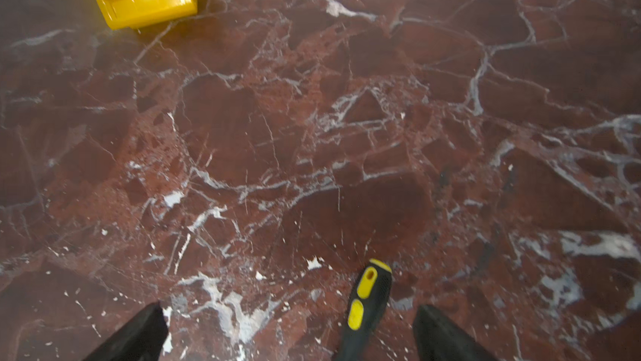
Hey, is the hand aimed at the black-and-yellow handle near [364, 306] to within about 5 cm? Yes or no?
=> no
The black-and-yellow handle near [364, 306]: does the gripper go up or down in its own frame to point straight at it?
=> It's down.
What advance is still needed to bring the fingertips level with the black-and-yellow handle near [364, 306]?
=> Around 6.2 cm forward.
